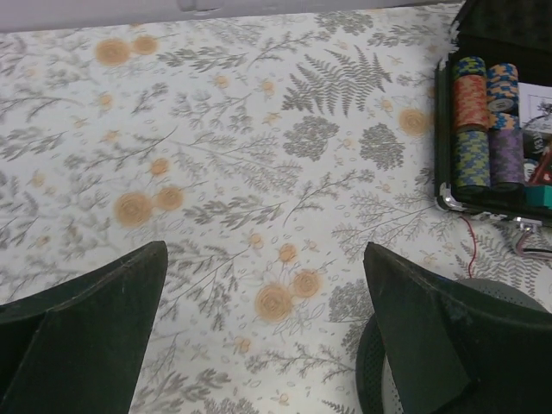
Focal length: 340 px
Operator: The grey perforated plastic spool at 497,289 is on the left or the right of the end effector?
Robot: right
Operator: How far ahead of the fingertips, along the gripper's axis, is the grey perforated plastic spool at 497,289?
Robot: 0.067 m
